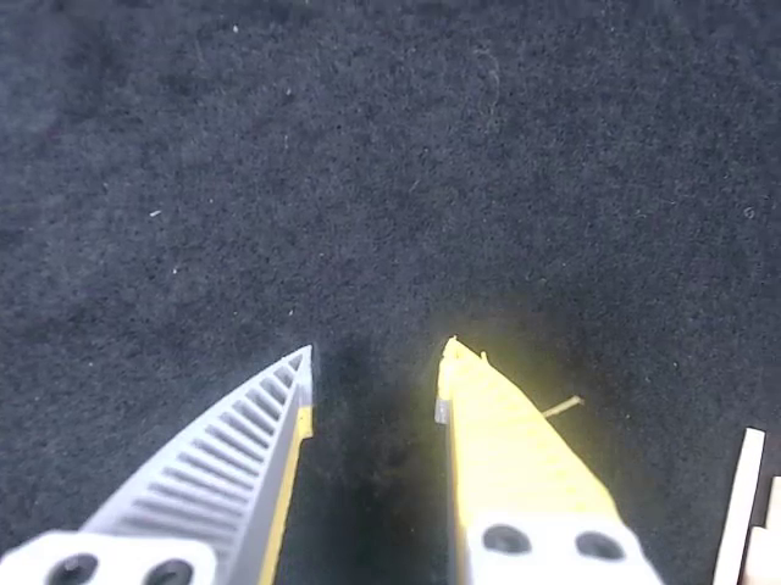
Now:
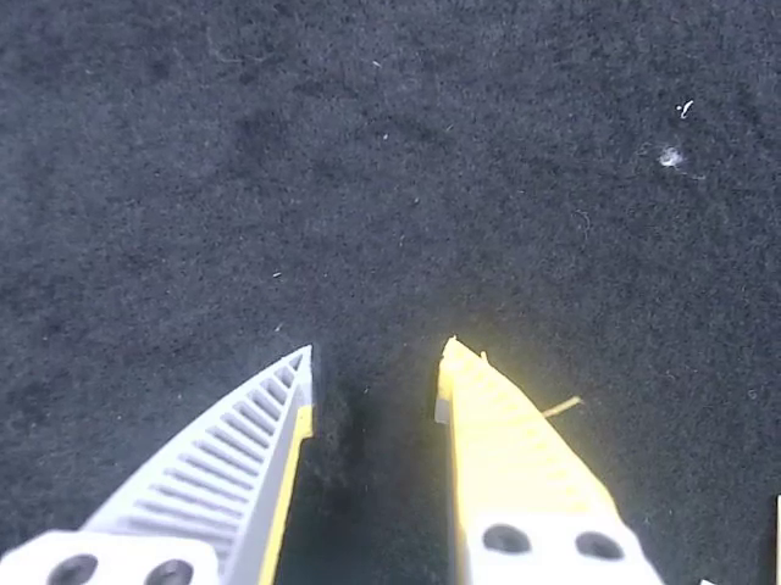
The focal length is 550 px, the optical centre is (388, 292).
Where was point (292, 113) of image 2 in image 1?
[121, 32]
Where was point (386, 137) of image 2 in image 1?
[236, 28]
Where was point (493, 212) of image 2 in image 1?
[385, 82]
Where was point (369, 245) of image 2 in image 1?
[250, 156]
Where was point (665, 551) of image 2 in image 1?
[678, 407]
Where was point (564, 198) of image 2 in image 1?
[467, 43]
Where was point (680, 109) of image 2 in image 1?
out of view
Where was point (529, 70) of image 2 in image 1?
out of view
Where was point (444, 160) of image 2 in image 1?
[312, 37]
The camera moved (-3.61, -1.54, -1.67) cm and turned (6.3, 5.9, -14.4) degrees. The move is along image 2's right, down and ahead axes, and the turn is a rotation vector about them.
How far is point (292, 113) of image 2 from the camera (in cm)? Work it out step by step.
Same point in image 1: (121, 32)
Lens distortion: small
With the camera's turn undone = (121, 32) rotated by (-6.3, -5.9, 14.4) degrees = (131, 28)
Parallax in x = 131 − 292 = -161 px
Pixels from centre = 131 − 388 = -257 px
Depth = (focal length × move right − pixels from centre × move ahead) ÷ parallax = (550 × (-3.61) − (-257) × (-1.67)) ÷ (-161) = (-1985.5 − 429.19) ÷ (-161) = -2414.69 ÷ (-161) = 15.0 cm
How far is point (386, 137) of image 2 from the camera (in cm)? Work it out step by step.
Same point in image 1: (236, 28)
Lens distortion: small
With the camera's turn undone = (236, 28) rotated by (-6.3, -5.9, 14.4) degrees = (245, 57)
Parallax in x = 245 − 386 = -141 px
Pixels from centre = 245 − 388 = -143 px
Depth = (focal length × move right − pixels from centre × move ahead) ÷ parallax = (550 × (-3.61) − (-143) × (-1.67)) ÷ (-141) = (-1985.5 − 238.81) ÷ (-141) = -2224.31 ÷ (-141) = 15.8 cm
